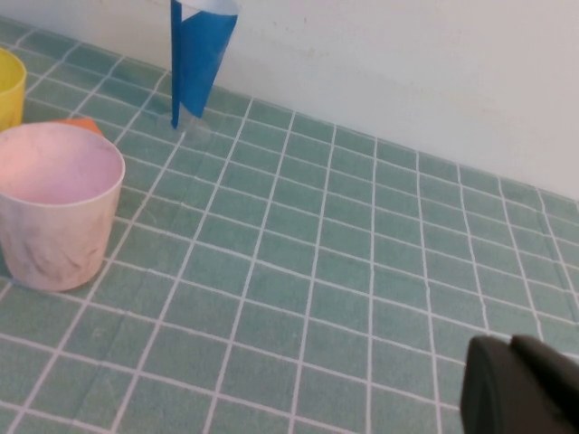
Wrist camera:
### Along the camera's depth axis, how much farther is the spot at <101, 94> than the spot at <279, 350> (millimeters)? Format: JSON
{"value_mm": 160}

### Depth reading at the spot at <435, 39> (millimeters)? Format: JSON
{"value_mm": 557}

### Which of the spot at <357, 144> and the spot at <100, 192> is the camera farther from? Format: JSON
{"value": "spot at <357, 144>"}

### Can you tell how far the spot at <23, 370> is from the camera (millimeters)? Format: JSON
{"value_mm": 321}

